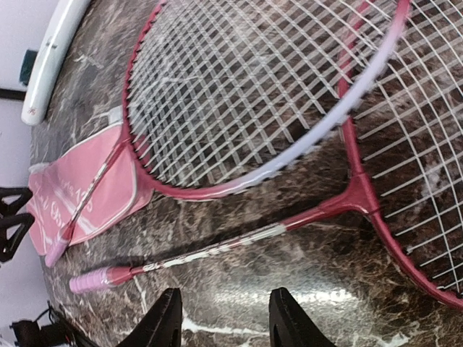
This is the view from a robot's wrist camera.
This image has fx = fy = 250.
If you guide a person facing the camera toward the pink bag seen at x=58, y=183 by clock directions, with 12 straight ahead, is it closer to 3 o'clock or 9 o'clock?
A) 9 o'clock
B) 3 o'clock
B
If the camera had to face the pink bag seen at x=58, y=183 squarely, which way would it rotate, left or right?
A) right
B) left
B
